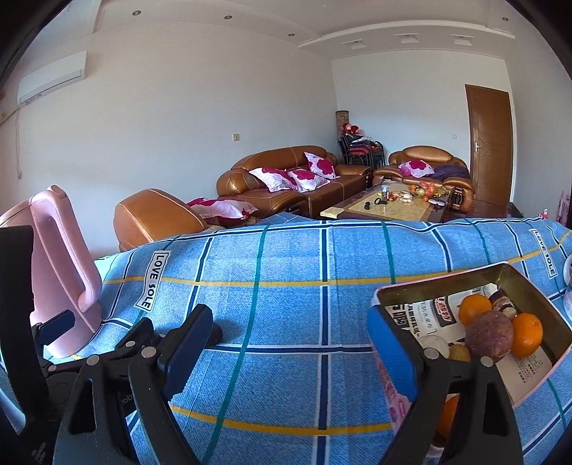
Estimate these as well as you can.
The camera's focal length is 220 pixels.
point [122, 177]-point [174, 177] closer to camera = point [122, 177]
point [462, 184] distance from lens (m) = 2.2
point [371, 117] depth estimate (m) = 3.5
